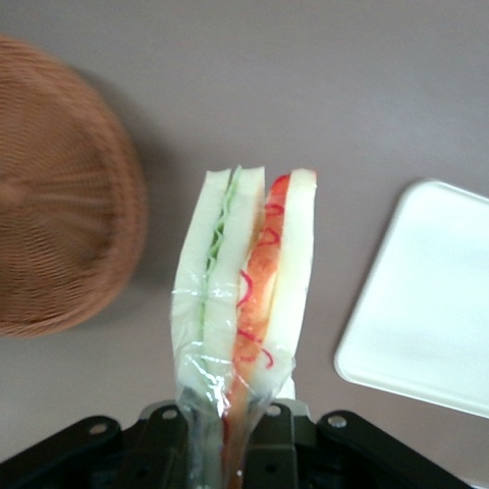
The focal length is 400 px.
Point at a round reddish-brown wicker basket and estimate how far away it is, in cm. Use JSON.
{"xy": [51, 188], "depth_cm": 40.9}
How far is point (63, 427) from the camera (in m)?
0.52
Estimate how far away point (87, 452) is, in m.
0.10
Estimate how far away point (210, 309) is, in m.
0.12
